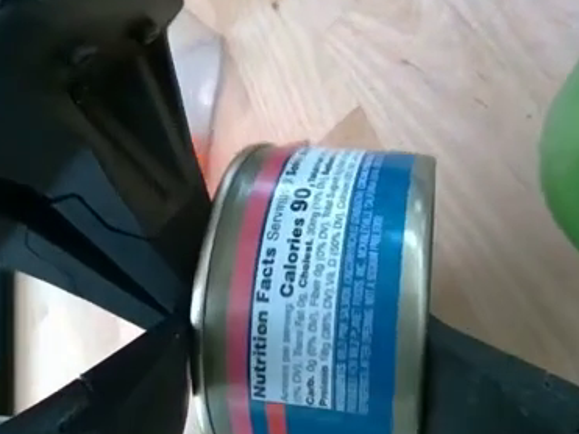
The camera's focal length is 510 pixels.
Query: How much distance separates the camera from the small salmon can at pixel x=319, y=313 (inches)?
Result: 3.5 in
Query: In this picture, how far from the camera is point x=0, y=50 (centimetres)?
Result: 6.9 cm
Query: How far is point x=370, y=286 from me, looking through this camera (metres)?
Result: 0.090 m
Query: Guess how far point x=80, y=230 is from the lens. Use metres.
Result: 0.091 m
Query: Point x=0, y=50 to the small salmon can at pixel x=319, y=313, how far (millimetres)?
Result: 65 mm
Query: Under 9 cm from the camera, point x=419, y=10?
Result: No
